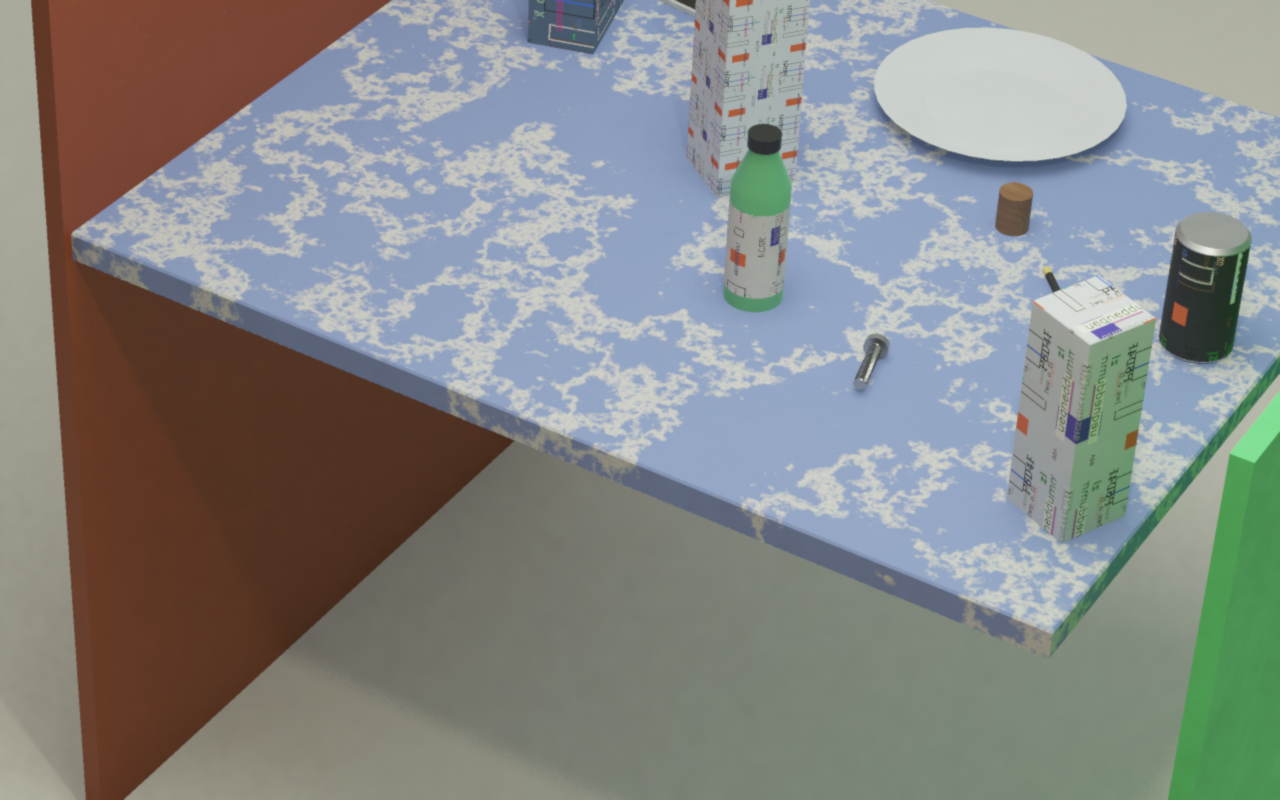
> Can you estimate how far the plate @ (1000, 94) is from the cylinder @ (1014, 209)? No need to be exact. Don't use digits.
twenty-four centimetres
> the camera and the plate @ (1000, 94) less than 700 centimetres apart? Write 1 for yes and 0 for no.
1
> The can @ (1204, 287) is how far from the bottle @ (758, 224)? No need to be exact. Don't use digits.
thirty-nine centimetres
